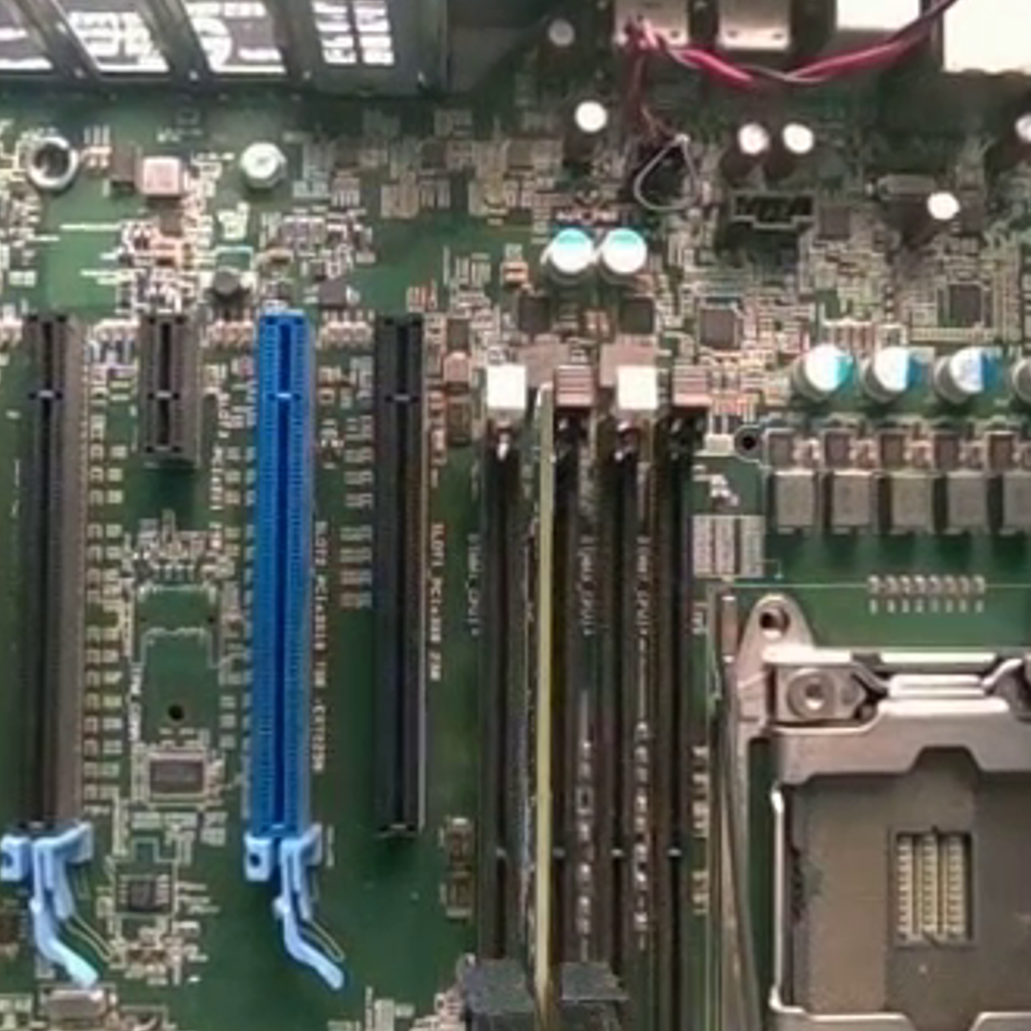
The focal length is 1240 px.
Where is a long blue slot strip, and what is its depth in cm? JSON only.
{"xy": [279, 848], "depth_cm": 20.9}
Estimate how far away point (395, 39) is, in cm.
20.4
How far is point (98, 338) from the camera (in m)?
0.223
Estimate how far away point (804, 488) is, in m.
0.220
